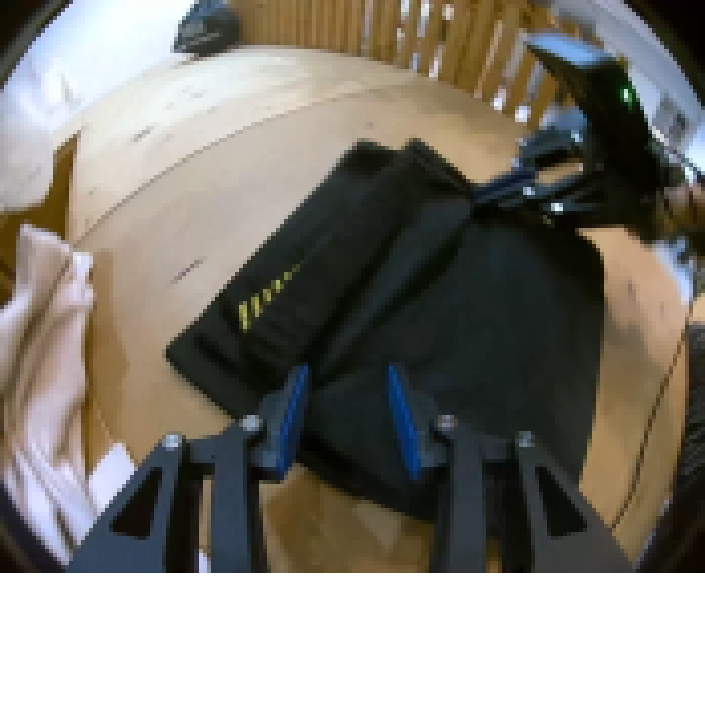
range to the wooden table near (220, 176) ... 18.9 cm
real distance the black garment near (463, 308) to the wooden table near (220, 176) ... 20.9 cm
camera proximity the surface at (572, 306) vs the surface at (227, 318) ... the surface at (227, 318)
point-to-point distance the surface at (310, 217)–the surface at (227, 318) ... 8.4 cm
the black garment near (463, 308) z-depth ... 15.2 cm
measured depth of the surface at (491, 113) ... 34.0 cm
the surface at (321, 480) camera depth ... 10.4 cm
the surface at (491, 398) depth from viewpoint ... 12.7 cm
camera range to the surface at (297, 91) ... 29.6 cm
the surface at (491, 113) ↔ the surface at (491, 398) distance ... 46.9 cm
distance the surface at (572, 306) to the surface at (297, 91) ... 41.5 cm
